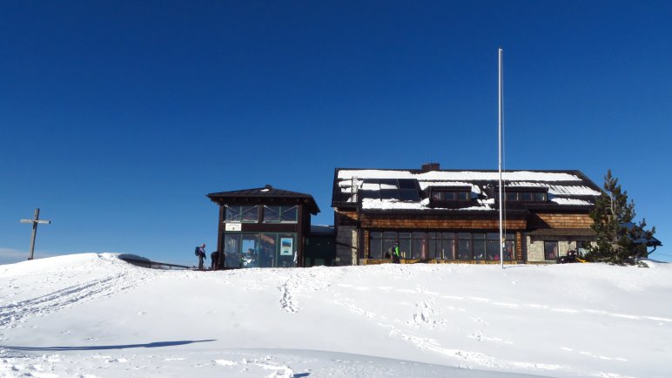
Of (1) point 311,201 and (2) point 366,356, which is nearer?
(2) point 366,356

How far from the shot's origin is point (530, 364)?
36.4 ft

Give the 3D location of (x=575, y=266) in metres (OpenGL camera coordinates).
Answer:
(11.53, -3.70, -21.77)

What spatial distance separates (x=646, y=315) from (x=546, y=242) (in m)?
14.8

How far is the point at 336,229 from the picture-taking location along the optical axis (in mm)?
30078

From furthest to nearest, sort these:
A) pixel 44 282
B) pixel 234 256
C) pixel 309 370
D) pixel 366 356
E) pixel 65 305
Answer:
1. pixel 234 256
2. pixel 44 282
3. pixel 65 305
4. pixel 366 356
5. pixel 309 370

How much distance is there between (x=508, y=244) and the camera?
1144 inches

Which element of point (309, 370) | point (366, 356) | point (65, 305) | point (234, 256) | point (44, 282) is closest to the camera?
point (309, 370)

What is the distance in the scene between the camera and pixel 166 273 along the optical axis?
907 inches

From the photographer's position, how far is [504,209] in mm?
27875

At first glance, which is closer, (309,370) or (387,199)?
(309,370)

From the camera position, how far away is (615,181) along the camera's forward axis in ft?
74.7

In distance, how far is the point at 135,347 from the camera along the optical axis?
10625 millimetres

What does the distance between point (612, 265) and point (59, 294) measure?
79.1ft

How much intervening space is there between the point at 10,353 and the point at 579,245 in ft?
96.8

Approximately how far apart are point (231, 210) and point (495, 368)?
21113 mm

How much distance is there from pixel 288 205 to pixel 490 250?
43.0 ft

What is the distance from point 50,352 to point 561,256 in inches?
1058

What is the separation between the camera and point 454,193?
98.5ft

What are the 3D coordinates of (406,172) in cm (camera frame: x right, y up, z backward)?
(563, 128, -3591)

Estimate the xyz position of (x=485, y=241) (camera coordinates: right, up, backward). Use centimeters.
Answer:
(948, -334, -2873)

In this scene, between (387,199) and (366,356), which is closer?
(366,356)

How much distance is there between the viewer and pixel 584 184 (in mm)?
33125
